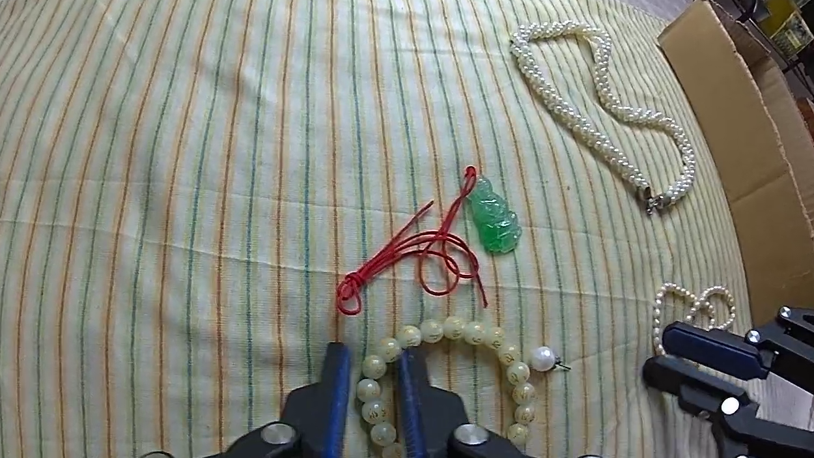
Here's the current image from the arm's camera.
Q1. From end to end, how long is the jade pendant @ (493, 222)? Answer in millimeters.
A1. 29 millimetres

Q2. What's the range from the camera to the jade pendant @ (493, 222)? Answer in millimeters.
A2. 143 millimetres

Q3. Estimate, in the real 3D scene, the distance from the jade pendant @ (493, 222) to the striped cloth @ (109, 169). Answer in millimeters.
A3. 140 millimetres

